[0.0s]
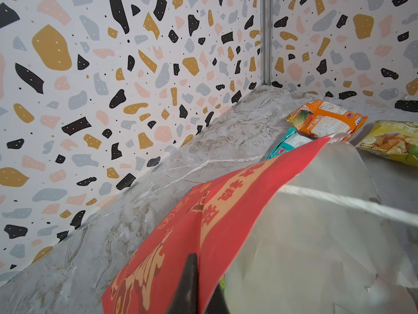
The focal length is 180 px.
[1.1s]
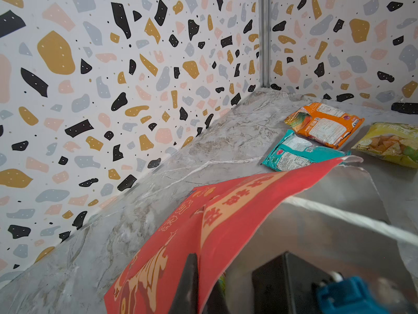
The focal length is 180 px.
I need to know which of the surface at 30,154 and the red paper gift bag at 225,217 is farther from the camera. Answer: the surface at 30,154
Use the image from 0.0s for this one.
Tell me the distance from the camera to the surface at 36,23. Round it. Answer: 29 cm
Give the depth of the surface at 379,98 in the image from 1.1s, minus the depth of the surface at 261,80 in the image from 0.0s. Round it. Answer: -24 cm
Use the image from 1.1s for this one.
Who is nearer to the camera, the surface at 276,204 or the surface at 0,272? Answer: the surface at 276,204
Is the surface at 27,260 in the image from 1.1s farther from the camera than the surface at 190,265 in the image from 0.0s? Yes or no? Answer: yes
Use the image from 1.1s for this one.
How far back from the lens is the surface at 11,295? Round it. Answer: 35 cm
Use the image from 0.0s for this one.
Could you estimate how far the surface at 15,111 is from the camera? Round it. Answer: 30 cm
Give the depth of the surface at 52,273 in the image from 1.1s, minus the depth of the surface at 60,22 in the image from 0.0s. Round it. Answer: 6 cm
